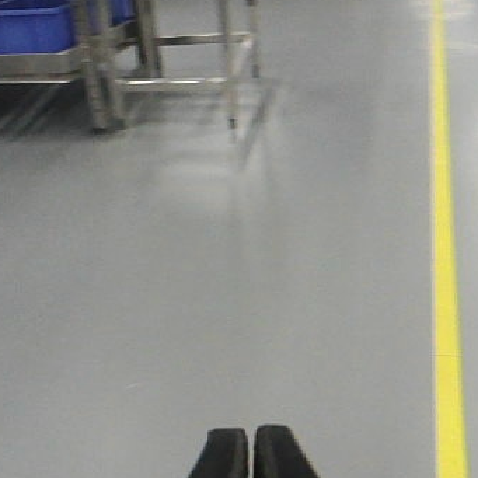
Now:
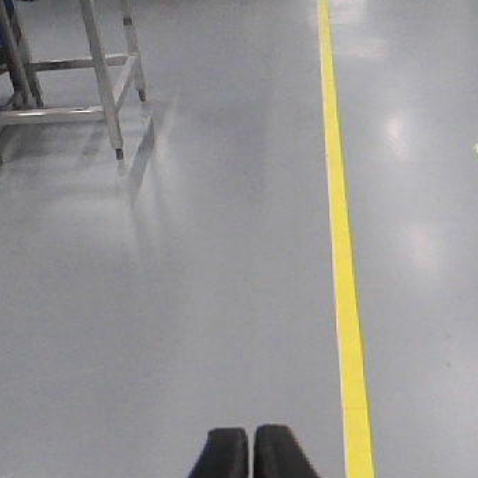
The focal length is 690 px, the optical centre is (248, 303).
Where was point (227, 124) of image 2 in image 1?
[335, 101]
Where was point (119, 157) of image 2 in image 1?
[233, 127]
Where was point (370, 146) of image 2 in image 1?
[475, 128]
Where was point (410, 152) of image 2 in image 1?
out of view
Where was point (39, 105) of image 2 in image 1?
[162, 77]
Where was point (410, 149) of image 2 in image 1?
out of view
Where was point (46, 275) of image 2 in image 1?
[165, 225]
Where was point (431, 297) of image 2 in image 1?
out of view
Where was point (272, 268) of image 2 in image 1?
[373, 232]
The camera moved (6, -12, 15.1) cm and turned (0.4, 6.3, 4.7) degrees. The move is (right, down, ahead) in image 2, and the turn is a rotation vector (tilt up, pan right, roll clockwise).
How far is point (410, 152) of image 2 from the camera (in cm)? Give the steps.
Match in image 1: out of view, so can't triangulate
Estimated depth ~ 243.0 cm
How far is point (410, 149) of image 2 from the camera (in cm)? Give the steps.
Match in image 1: out of view, so can't triangulate
Estimated depth ~ 244.9 cm
